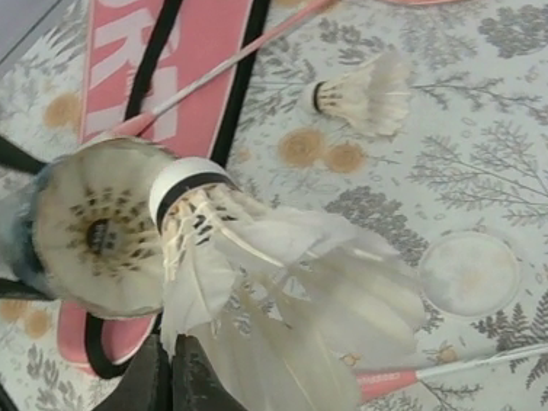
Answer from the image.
Depth of the point at (x=162, y=137) minus depth of the round pale disc at (x=465, y=272)?
(A) 121 millimeters
(B) 801 millimeters
(C) 427 millimeters
(D) 227 millimeters
Answer: (A)
From where this photo was taken, how far away is the point at (x=143, y=179)?
(A) 238 millimeters
(B) 74 millimeters
(C) 133 millimeters
Answer: (A)
distance from camera to the point at (x=228, y=328)?
(A) 321 millimeters
(B) 163 millimeters
Answer: (B)
